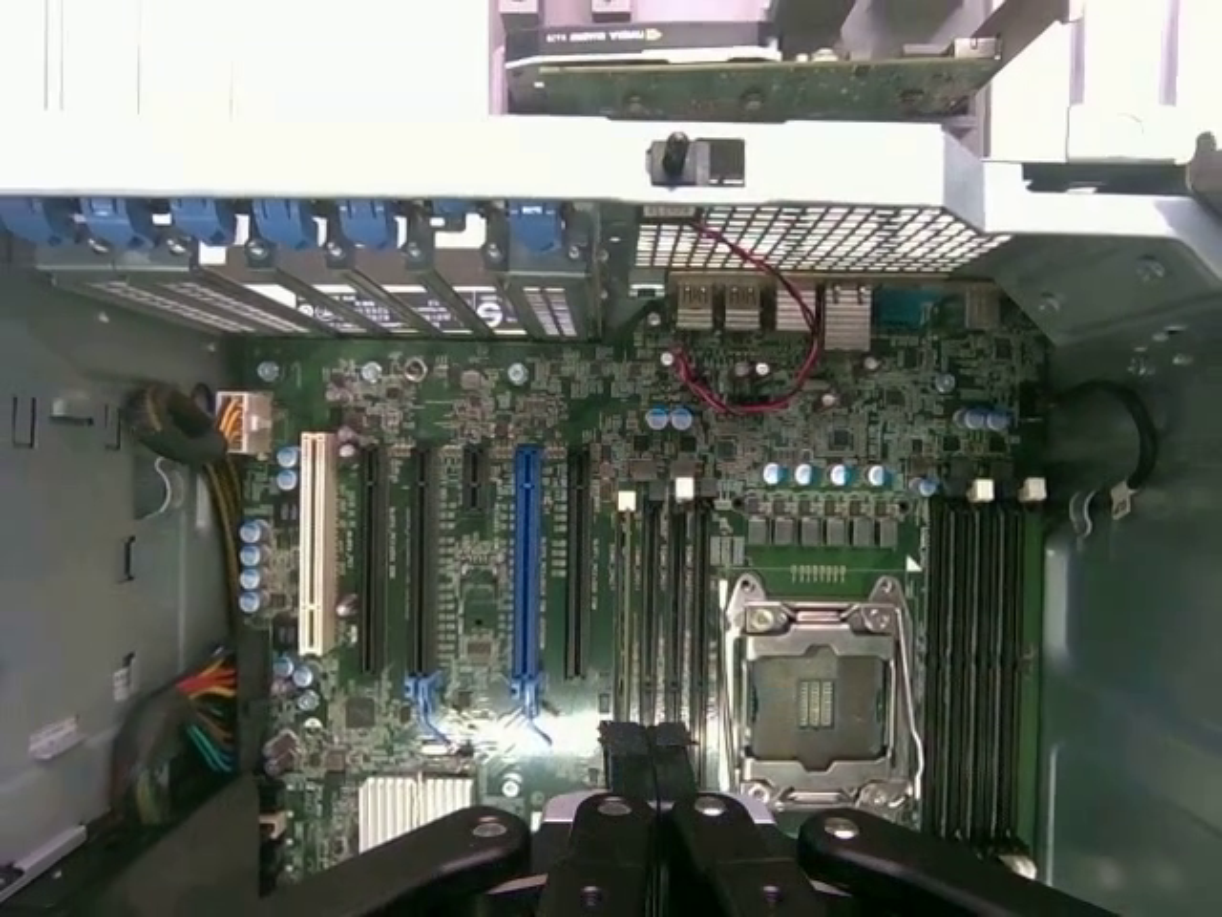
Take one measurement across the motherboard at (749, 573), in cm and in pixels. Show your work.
Actual size: about 31.7 cm
Endpoints: (241, 606), (1038, 555)
Size in the image = sqrt((1038 - 241)^2 + (606 - 555)^2) = 799 px
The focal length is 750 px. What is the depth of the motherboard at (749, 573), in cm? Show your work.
Distance = focal length * actual size / size in the image = 750 * 31.7 / 799 = 29.8 cm
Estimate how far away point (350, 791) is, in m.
0.303
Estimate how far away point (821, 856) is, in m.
0.091
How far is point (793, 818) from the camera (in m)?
0.297
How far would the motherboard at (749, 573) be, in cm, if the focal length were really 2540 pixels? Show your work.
Distance = focal length * actual size / size in the image = 2540 * 31.7 / 799 = 100.8 cm
